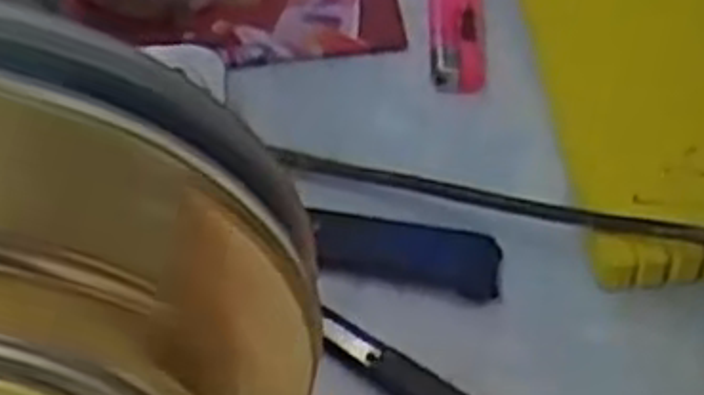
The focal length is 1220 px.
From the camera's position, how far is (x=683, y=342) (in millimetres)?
371

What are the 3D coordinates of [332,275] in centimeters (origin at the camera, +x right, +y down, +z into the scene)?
(-0.6, 2.5, 38.4)

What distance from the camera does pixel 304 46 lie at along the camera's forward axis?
0.456m

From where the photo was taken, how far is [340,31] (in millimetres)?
457

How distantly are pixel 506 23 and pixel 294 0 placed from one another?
83mm

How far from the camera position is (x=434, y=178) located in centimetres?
40.1

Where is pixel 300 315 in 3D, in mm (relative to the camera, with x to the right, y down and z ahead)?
(-8, 18, 187)

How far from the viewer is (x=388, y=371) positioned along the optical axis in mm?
352

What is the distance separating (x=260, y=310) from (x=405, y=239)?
0.210 m

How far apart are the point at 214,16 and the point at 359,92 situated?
0.223 ft

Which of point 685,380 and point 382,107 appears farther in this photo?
point 382,107

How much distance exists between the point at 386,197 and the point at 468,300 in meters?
0.048

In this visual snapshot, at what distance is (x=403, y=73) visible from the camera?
444mm

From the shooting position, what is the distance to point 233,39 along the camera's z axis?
1.518 feet

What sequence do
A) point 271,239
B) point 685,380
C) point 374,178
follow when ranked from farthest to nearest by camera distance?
point 374,178, point 685,380, point 271,239

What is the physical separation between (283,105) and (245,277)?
0.862ft

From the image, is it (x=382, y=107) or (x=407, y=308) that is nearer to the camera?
(x=407, y=308)

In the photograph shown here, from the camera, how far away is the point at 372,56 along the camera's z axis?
45.1 cm

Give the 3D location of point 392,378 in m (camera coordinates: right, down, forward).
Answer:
(0.012, 0.052, 0.350)

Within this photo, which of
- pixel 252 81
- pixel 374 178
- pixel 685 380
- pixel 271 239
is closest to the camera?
pixel 271 239

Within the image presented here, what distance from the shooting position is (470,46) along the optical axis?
17.33 inches

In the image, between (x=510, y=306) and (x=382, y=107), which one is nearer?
(x=510, y=306)

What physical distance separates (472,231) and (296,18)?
0.414 ft
